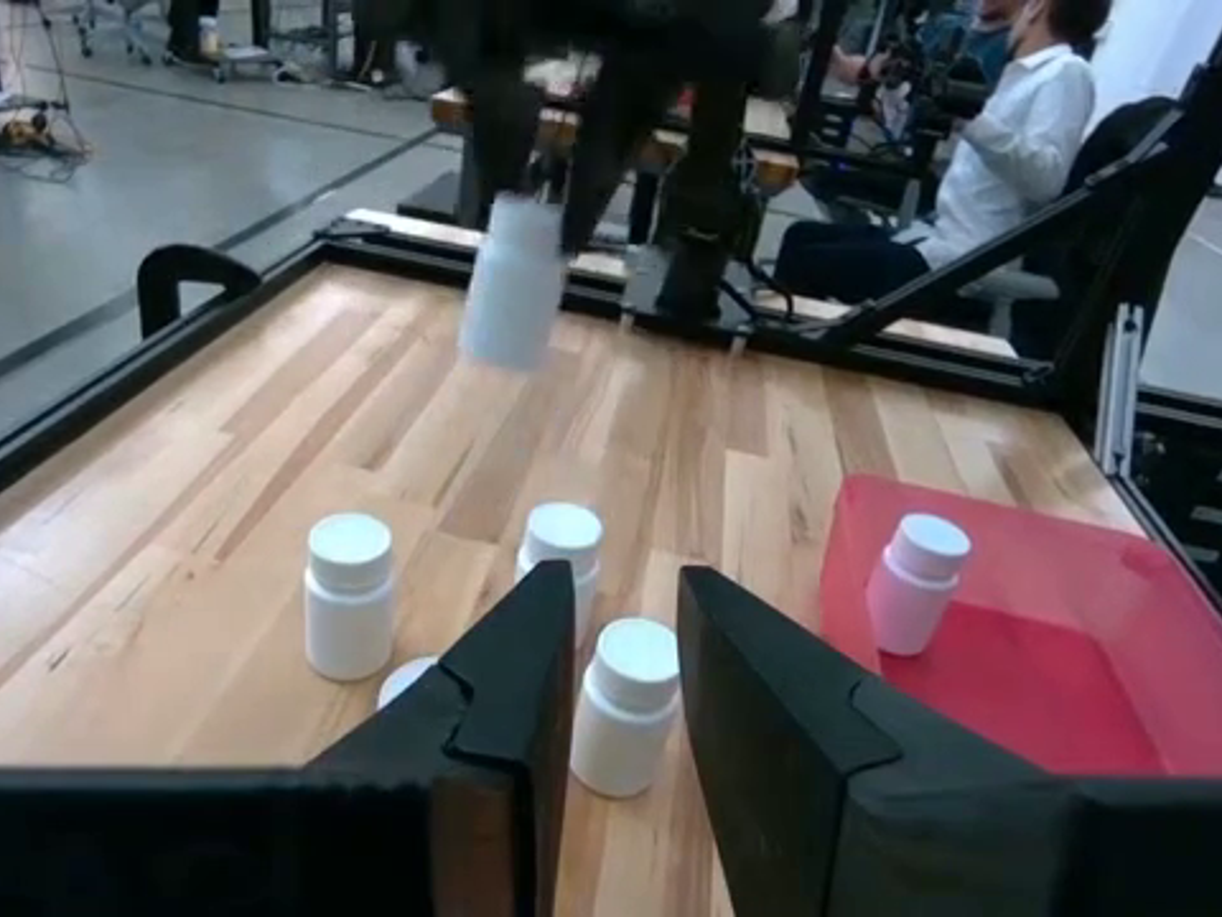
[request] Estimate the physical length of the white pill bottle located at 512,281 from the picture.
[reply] 7.2 centimetres
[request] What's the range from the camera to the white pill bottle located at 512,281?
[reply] 34.9 centimetres
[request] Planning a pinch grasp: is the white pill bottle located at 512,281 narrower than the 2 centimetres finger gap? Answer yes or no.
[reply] No
